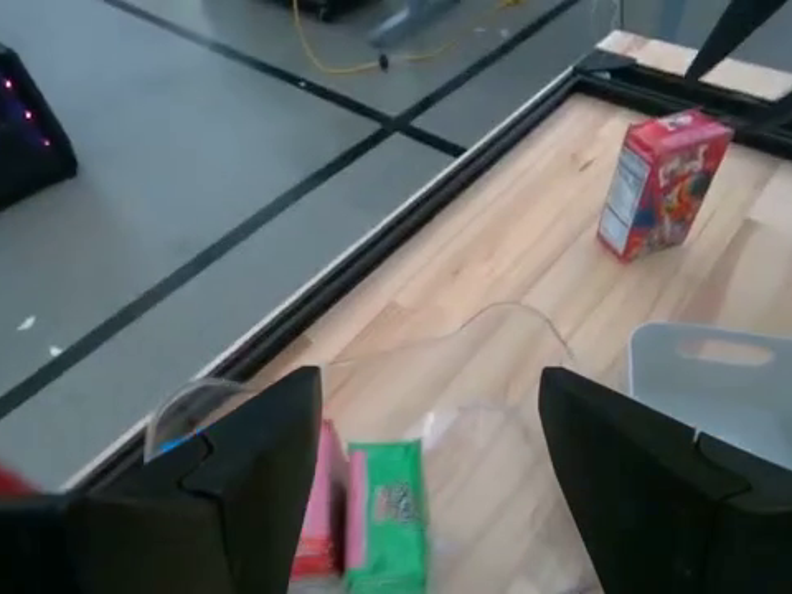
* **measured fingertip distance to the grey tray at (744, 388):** 36.3 cm
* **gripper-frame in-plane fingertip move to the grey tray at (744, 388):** right by 24.3 cm and down by 13.0 cm
